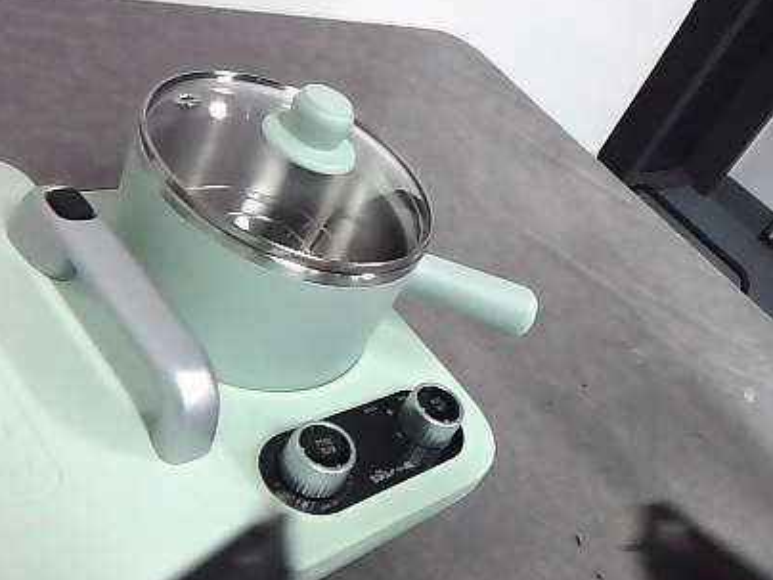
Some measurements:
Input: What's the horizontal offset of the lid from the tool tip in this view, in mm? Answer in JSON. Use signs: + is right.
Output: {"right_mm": -98}
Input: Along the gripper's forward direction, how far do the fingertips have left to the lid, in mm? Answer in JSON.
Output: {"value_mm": 328}
